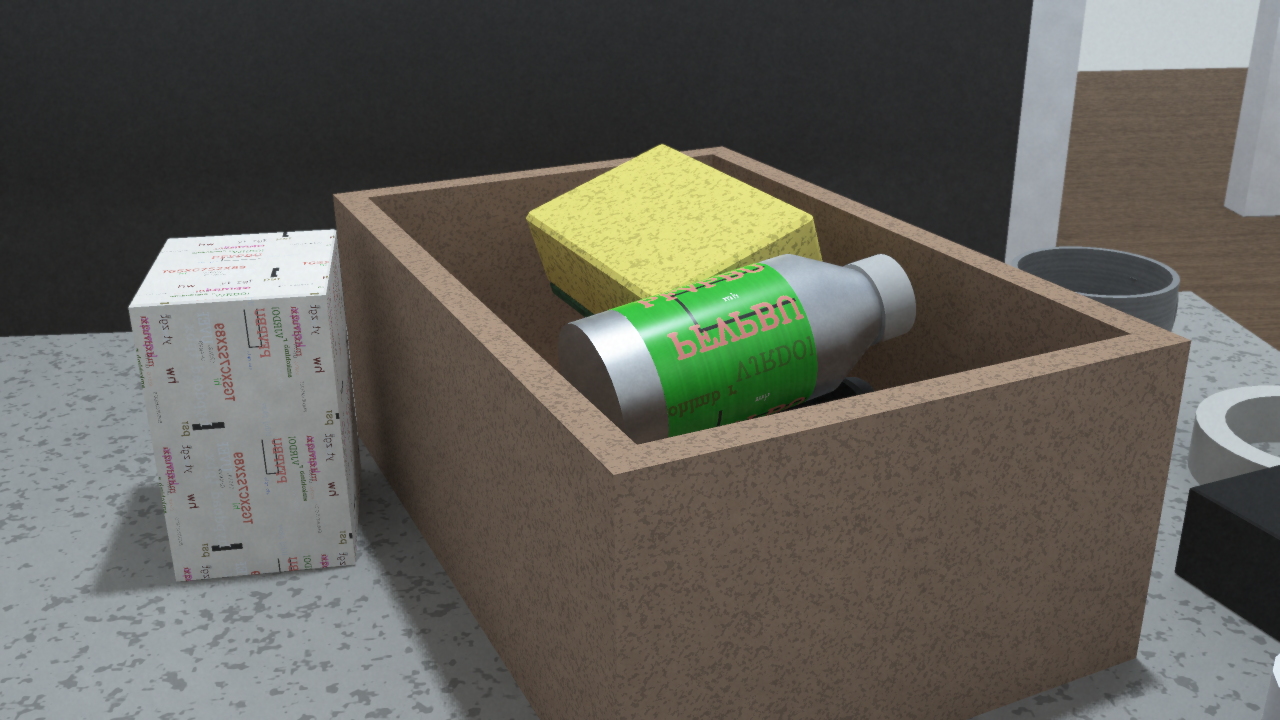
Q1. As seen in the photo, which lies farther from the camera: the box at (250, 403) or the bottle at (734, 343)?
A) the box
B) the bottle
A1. A

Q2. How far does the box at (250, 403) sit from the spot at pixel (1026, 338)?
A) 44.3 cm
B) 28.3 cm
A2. B

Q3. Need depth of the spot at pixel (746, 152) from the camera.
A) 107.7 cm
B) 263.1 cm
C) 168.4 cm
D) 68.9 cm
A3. A

